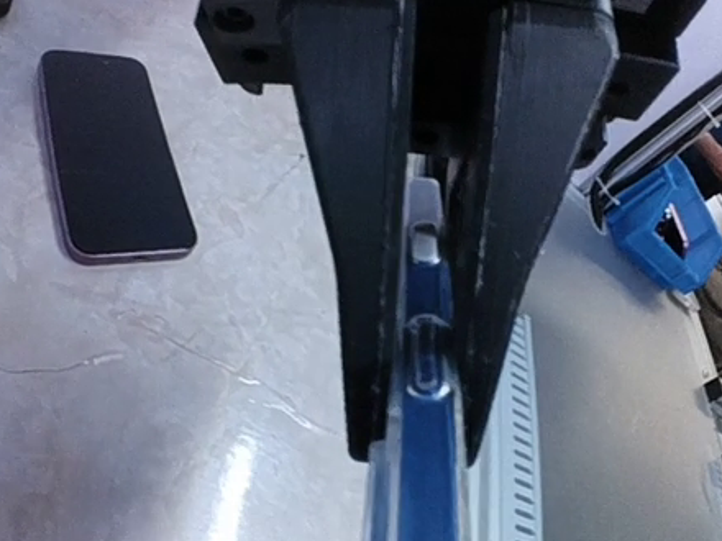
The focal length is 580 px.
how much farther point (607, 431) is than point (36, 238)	209 millimetres.
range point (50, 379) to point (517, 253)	201 millimetres.
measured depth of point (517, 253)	87 millimetres.
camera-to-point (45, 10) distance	322 millimetres.
